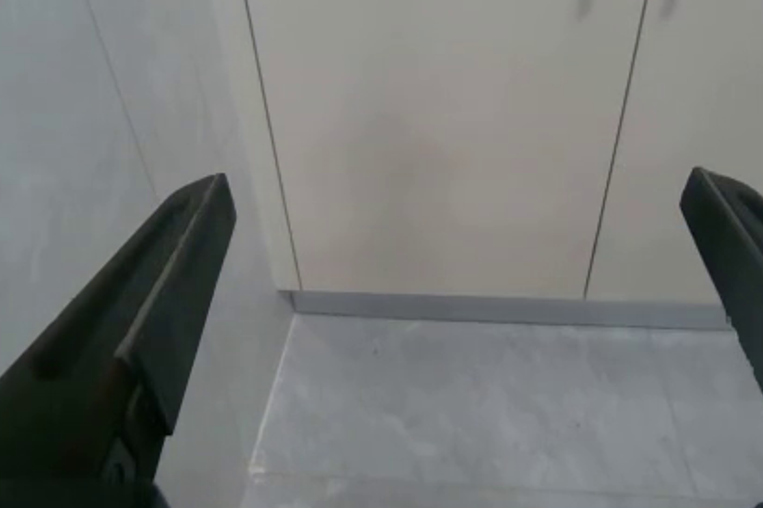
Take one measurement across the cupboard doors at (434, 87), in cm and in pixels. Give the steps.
True size ~ 37.3 cm
Edge pixels: (265, 87), (626, 87)
Size in pixels = 626 - 265 = 361 px
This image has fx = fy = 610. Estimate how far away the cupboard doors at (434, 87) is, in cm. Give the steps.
Distance from the camera = focal length * true size / size in pixels = 610 * 37.3 / 361 = 63.0 cm
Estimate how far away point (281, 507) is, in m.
0.70
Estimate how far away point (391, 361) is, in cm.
85.6
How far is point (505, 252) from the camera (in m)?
0.76
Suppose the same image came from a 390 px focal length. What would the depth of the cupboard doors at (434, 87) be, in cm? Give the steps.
Distance from the camera = focal length * true size / size in pixels = 390 * 37.3 / 361 = 40.3 cm
